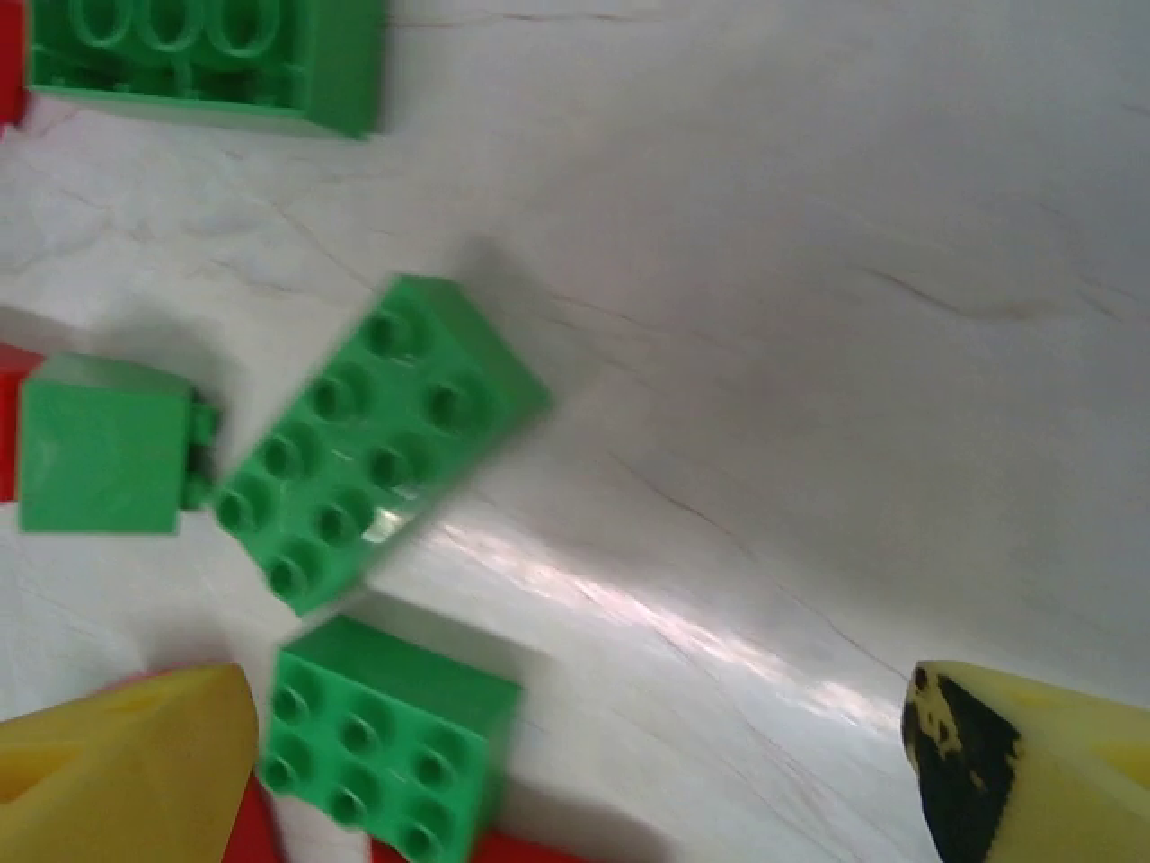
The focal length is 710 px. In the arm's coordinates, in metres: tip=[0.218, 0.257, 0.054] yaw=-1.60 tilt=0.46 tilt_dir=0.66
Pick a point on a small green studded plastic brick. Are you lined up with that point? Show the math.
Small green studded plastic brick: at (421, 391)
Where the gripper would land: (645, 595)
Offset right in the image ≈ -0.032 m
Offset up in the image ≈ 0.039 m
Image right, in the arm's axes = (cos(yaw), sin(yaw)) = (cos(-1.60), sin(-1.60)) = (-0.029, -1.000)
Image up, in the arm's axes = (-sin(yaw), cos(yaw)) = (1.000, -0.029)
Move = offset right × image right + offset up × image up = -0.032 × (-0.029, -1.000) + 0.039 × (1.000, -0.029) = (0.040, 0.031) m
Target = tip + move = (0.218, 0.257) + (0.040, 0.031) = (0.258, 0.288) m
Length of the move = √(0.040² + 0.031²) = 0.051 m
Lined up (within 0.02 m)? 0.051 ≥ 0.02, so no
